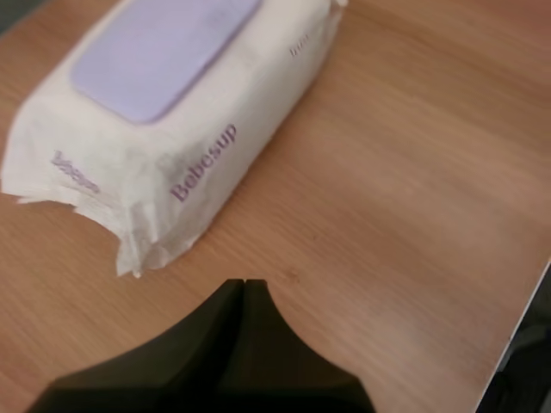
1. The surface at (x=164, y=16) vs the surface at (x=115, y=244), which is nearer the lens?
the surface at (x=164, y=16)
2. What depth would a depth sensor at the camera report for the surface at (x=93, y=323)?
about 20.3 centimetres
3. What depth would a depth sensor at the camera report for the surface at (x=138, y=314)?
about 20.4 centimetres
